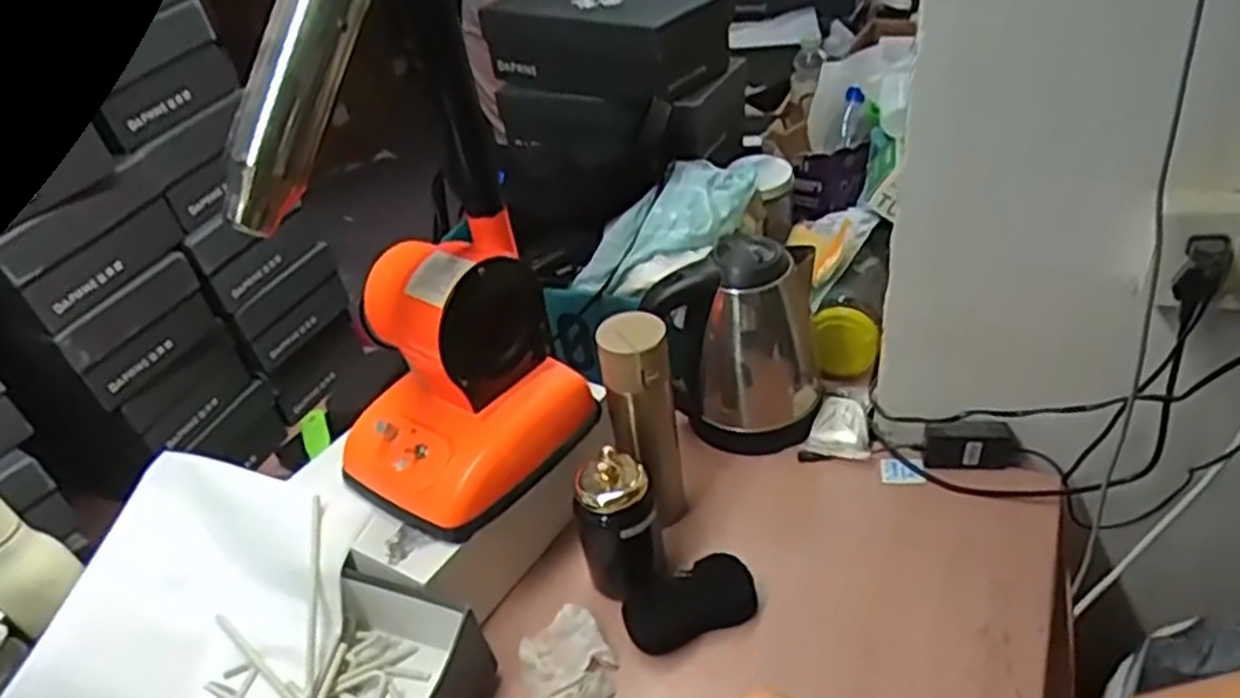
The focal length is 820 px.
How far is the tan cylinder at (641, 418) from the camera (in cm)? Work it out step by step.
Endpoints: (638, 310), (665, 526)
True size ≈ 21.6 cm
Size in pixels = sqrt((665 - 638)^2 + (526 - 310)^2) = 218 px
Distance from the camera = focal length * true size / size in pixels = 820 * 21.6 / 218 = 81.2 cm
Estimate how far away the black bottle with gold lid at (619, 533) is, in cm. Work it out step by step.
Endpoints: (601, 447), (635, 592)
True size ≈ 14.2 cm
Size in pixels = sqrt((635 - 601)^2 + (592 - 447)^2) = 149 px
Distance from the camera = focal length * true size / size in pixels = 820 * 14.2 / 149 = 78.1 cm
